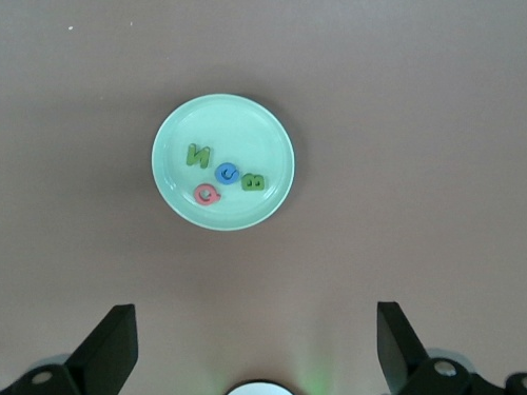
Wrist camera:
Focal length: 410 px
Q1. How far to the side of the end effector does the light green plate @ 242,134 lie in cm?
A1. 4 centimeters to the left

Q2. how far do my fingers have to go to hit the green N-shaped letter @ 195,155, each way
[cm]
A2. 11 centimeters to the left, 2 centimeters up, 43 centimeters forward

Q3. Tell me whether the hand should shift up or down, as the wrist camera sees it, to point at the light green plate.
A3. up

